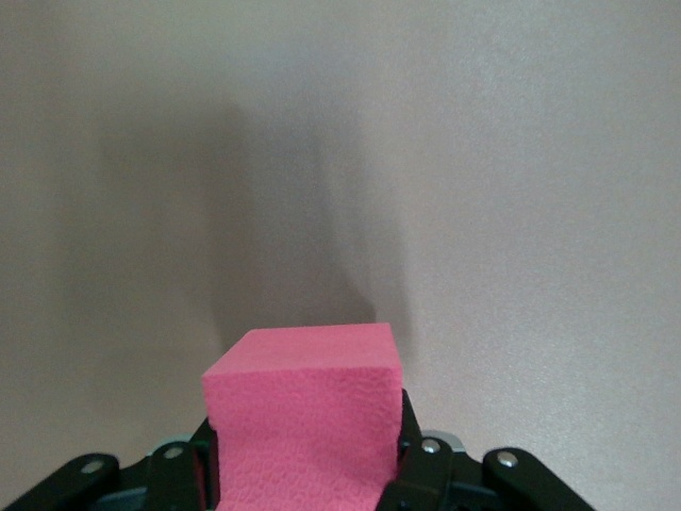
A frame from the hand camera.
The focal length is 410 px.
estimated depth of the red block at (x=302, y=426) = 11.8 centimetres
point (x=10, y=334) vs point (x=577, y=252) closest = point (x=577, y=252)
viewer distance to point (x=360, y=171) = 20.1 centimetres
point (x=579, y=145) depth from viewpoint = 18.9 centimetres
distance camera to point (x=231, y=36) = 21.4 centimetres
